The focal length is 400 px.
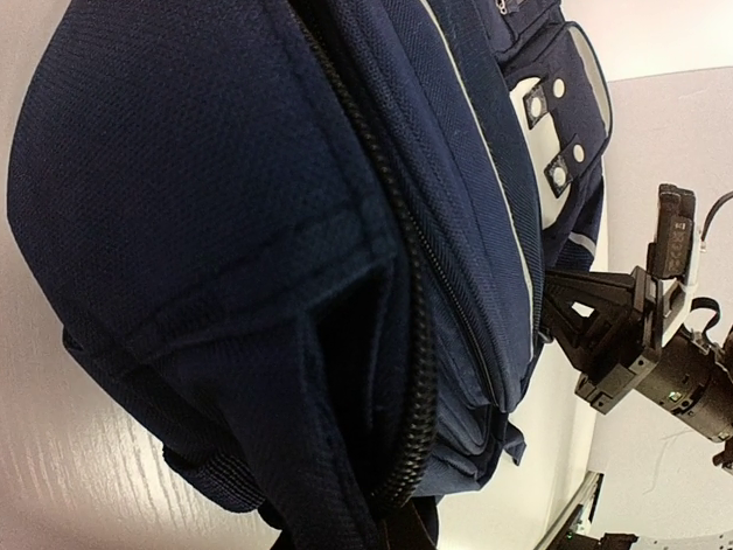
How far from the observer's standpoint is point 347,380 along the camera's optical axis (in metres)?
0.070

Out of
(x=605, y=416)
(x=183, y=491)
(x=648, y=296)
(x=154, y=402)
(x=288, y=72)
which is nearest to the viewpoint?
(x=288, y=72)

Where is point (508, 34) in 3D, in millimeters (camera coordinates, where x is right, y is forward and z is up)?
(96, 222, 161)

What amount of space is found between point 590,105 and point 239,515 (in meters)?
0.374

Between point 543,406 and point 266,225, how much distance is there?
0.437m

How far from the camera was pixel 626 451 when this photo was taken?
586 mm

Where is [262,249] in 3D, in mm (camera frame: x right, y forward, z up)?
(-17, 64, 4)

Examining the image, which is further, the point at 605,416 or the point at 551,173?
the point at 605,416

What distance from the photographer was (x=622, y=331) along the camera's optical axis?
21.6 centimetres

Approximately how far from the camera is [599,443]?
0.624 m

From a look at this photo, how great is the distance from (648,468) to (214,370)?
2.660 feet

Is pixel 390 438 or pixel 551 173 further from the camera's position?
pixel 551 173

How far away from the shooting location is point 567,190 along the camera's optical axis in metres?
0.292

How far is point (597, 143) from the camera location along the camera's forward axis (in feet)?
0.969

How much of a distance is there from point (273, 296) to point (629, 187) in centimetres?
71.9

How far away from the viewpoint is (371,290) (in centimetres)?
6.9

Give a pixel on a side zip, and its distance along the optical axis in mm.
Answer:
[417,343], 69 mm

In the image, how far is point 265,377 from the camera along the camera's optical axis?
0.066 metres
